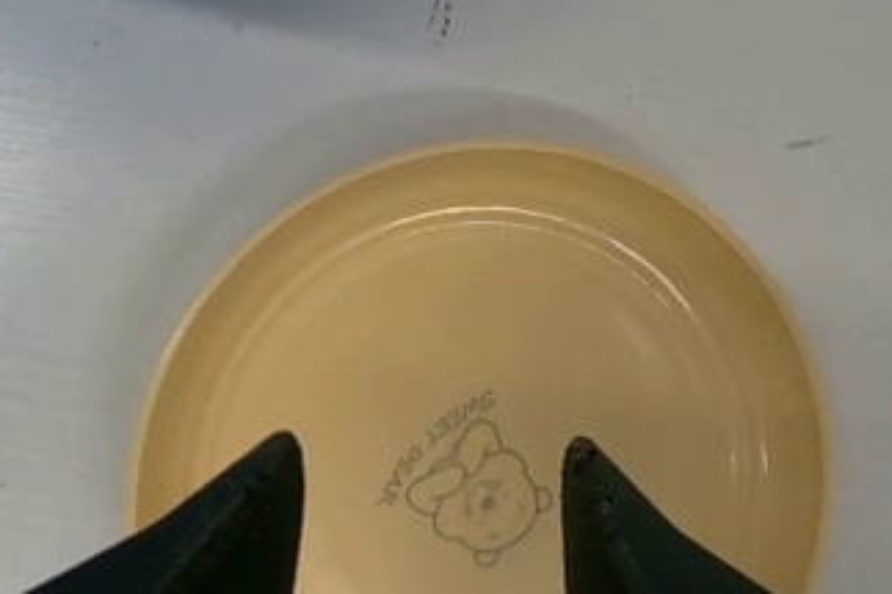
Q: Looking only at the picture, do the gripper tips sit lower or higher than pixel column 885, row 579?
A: Higher.
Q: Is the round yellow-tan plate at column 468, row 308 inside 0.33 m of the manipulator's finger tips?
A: Yes.
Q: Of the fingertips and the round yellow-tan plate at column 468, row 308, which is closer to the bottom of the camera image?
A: The fingertips.
